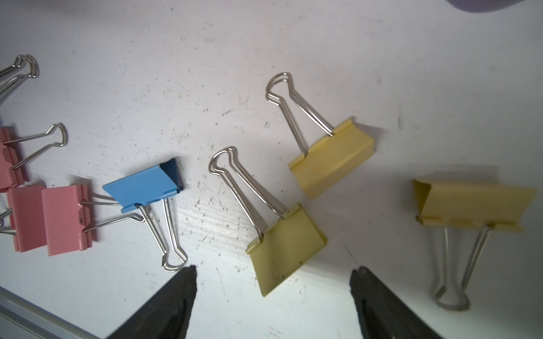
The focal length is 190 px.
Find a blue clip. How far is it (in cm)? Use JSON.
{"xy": [153, 184], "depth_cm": 14.1}
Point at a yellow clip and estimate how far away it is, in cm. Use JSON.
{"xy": [327, 161], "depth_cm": 12.3}
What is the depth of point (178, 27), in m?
0.15
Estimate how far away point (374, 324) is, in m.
0.08
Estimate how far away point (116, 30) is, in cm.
16.0
